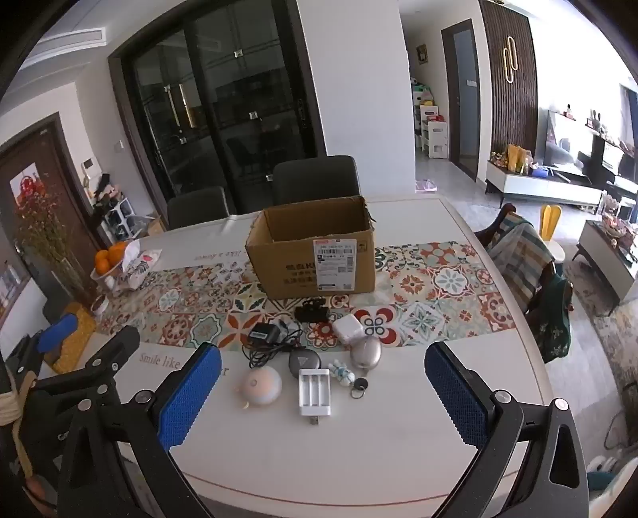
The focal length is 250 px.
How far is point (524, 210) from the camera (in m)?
1.878
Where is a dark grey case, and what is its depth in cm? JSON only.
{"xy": [302, 363], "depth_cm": 38.3}
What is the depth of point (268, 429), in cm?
32.8
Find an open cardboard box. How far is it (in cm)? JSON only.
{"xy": [315, 251], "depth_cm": 43.6}
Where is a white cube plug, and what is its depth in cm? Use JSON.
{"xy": [348, 329], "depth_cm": 41.6}
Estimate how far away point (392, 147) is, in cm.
143.6
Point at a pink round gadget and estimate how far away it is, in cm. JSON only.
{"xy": [261, 385], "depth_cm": 35.5}
